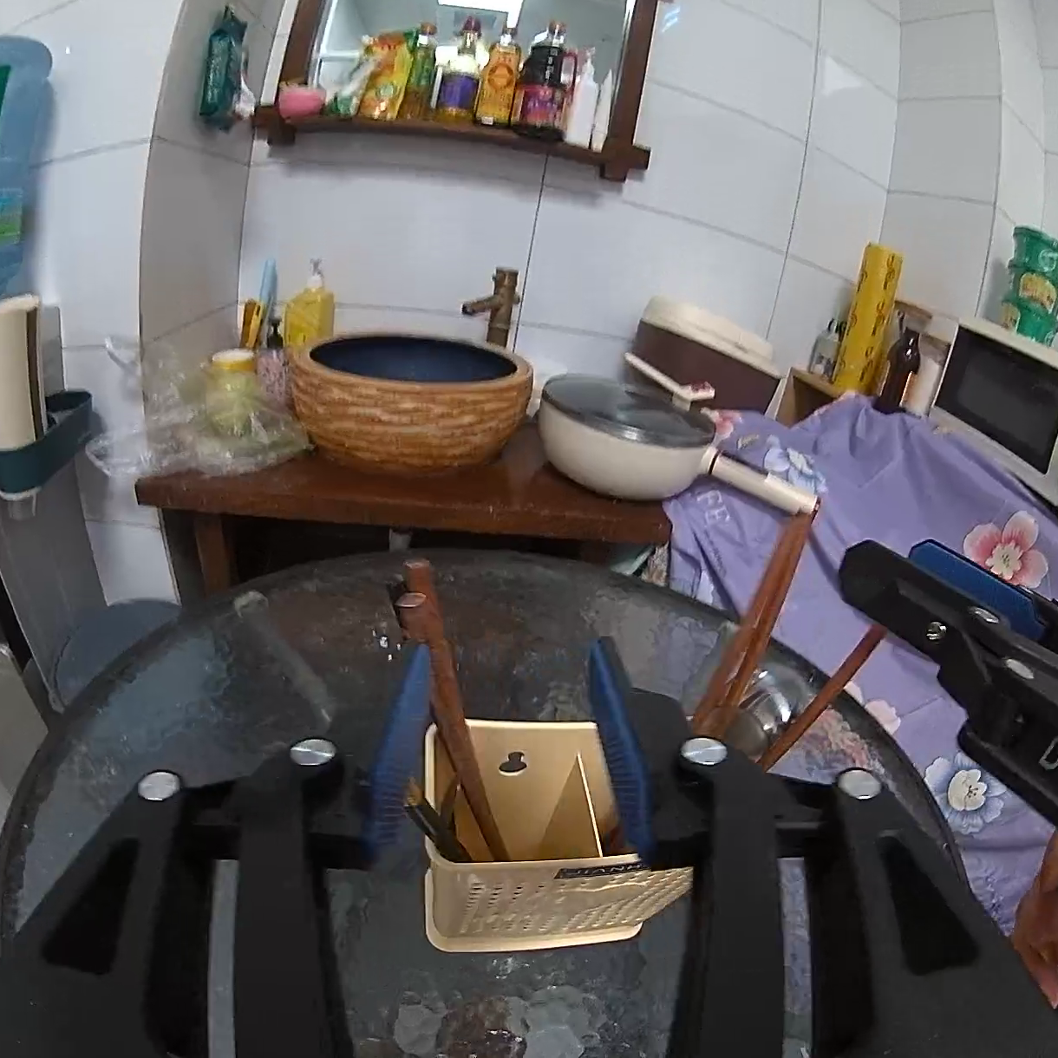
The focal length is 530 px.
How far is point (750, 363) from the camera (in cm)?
89.0
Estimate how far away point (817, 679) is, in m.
0.491
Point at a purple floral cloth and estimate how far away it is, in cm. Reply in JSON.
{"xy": [904, 538], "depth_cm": 72.3}
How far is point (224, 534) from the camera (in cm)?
70.7
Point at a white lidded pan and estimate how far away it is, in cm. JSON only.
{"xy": [626, 439], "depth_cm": 70.9}
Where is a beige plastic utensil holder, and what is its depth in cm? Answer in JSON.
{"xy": [557, 885], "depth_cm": 17.6}
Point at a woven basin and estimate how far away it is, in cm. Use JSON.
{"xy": [414, 404], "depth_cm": 66.1}
